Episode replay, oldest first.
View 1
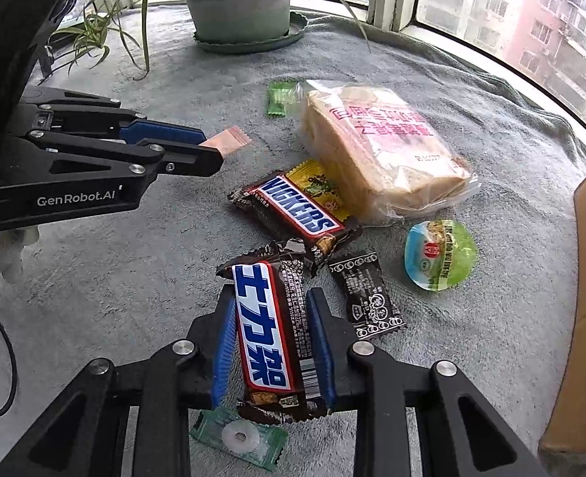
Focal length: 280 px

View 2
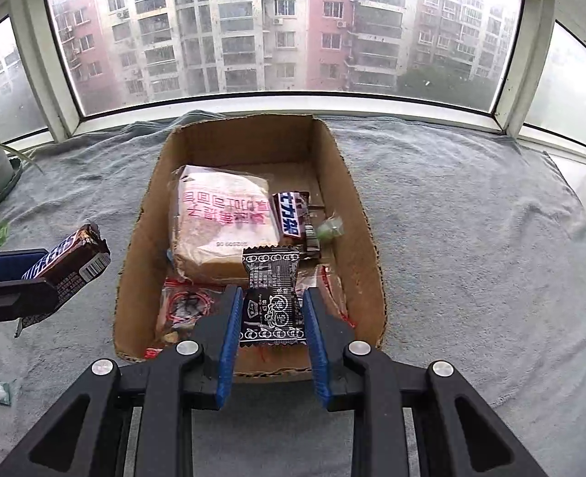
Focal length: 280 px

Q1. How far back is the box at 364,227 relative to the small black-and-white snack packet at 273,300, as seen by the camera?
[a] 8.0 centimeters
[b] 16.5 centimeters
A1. a

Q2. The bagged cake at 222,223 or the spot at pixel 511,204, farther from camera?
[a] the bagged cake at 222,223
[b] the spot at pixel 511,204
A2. b

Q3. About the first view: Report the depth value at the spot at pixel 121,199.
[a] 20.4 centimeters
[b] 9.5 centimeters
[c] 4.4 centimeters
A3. b

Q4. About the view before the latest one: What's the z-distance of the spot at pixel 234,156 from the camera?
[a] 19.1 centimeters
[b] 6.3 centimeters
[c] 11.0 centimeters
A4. a

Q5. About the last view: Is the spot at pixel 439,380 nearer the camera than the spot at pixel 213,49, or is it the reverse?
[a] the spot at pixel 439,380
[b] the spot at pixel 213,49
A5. a

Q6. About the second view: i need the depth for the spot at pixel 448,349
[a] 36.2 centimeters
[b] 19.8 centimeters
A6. b

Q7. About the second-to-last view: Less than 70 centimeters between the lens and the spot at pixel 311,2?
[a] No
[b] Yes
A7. b

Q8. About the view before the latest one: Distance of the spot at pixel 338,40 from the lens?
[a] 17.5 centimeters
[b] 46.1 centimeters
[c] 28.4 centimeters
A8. c

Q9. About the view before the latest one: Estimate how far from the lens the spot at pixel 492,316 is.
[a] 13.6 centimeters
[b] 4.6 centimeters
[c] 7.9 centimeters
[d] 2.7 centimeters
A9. a

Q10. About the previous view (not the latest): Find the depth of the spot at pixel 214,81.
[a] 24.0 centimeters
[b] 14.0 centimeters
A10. a

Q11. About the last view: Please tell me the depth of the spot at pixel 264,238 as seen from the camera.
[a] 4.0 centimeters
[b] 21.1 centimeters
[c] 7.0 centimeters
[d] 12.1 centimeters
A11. b

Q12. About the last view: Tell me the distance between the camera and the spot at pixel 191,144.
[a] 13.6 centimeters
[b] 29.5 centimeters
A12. b

